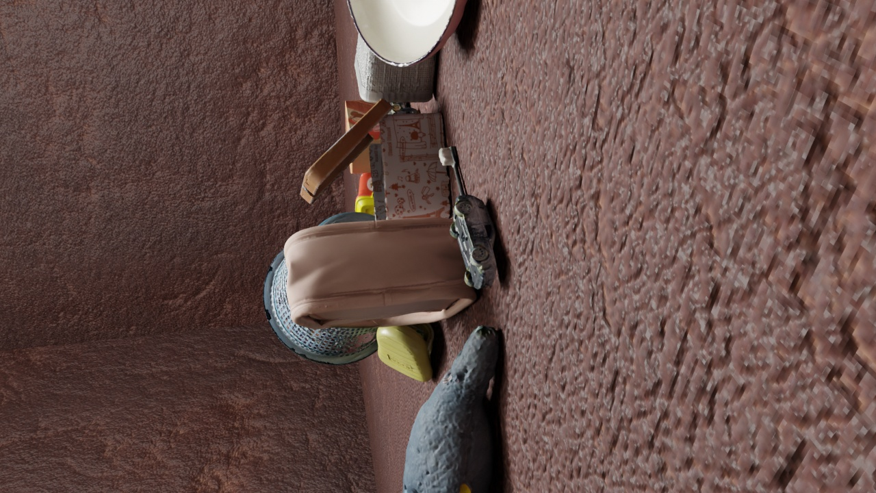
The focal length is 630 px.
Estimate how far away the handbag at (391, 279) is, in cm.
71.7
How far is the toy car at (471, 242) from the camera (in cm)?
56.5
